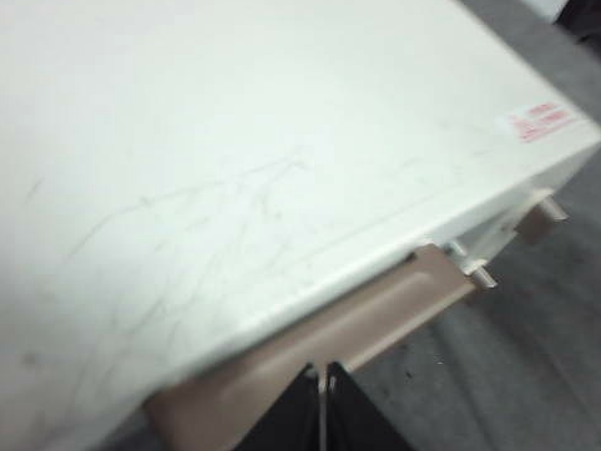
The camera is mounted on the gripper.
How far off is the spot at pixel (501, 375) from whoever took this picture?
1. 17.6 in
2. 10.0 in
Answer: 1.
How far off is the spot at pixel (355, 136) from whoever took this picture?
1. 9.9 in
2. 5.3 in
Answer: 1.
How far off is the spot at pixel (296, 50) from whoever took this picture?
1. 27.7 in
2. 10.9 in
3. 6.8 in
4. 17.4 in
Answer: 2.
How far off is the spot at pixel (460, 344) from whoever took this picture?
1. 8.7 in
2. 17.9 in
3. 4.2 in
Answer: 2.
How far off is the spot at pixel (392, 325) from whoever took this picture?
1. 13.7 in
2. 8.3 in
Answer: 2.
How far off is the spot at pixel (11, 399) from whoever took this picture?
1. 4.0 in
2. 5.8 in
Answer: 2.
